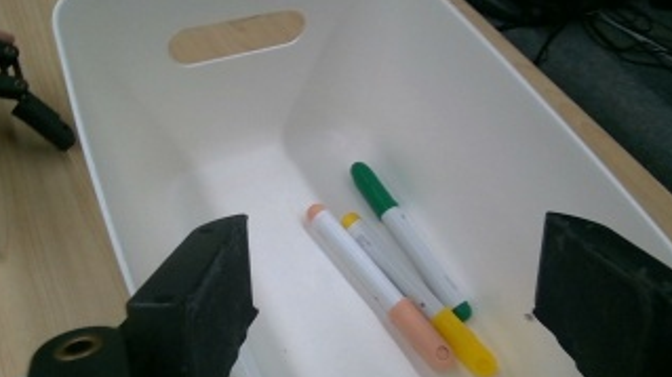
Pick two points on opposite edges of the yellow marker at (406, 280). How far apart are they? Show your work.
Real size ≈ 13.4 cm
Edge pixels: (347, 215), (493, 375)
Size in the image = sqrt((493 - 347)^2 + (375 - 215)^2) = 217 px
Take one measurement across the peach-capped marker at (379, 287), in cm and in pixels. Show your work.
Real size ≈ 13.3 cm
Edge pixels: (310, 210), (450, 367)
Size in the image = sqrt((450 - 310)^2 + (367 - 210)^2) = 210 px
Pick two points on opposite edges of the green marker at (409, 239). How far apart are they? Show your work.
Real size ≈ 12.9 cm
Edge pixels: (354, 165), (466, 316)
Size in the image = sqrt((466 - 354)^2 + (316 - 165)^2) = 188 px
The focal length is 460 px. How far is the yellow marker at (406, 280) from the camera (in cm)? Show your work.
Distance from the camera = focal length * real size / size in the image = 460 * 13.4 / 217 = 28.4 cm
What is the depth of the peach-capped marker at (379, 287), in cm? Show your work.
Distance from the camera = focal length * real size / size in the image = 460 * 13.3 / 210 = 29.1 cm
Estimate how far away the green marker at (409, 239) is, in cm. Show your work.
Distance from the camera = focal length * real size / size in the image = 460 * 12.9 / 188 = 31.6 cm
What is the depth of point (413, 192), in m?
0.319
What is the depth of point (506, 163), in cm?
23.8
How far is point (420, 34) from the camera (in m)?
0.260
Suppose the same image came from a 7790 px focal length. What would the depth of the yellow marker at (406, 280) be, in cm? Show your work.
Distance from the camera = focal length * real size / size in the image = 7790 * 13.4 / 217 = 481.0 cm
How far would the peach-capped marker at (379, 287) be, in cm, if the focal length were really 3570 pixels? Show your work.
Distance from the camera = focal length * real size / size in the image = 3570 * 13.3 / 210 = 226.1 cm
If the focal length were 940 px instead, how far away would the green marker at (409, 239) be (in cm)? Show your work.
Distance from the camera = focal length * real size / size in the image = 940 * 12.9 / 188 = 64.5 cm
